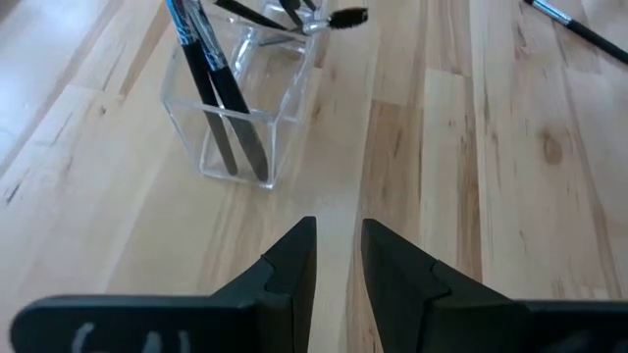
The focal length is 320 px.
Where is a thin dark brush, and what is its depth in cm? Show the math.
Pixel: (349, 18)
Opposite edges: (329, 20), (367, 15)
Span in pixels = sqrt((367 - 329)^2 + (20 - 15)^2) = 38 px
Actual span ≈ 1.6 cm
Distance from the camera = focal length * actual span / span in pixels = 320 * 1.6 / 38 = 13.5 cm
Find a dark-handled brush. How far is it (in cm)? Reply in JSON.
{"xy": [579, 28], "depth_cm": 32.1}
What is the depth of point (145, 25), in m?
0.262
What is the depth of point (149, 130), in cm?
22.1
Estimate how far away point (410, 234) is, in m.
0.211
